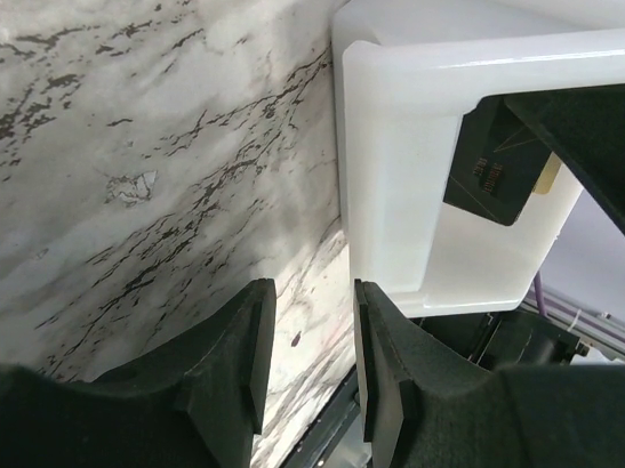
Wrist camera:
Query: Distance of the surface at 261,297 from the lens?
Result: 5.0 inches
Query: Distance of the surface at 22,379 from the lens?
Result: 1.5 inches
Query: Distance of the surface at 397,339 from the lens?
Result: 3.6 inches
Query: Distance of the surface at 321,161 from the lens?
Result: 6.1 inches
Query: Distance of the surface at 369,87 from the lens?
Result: 4.0 inches
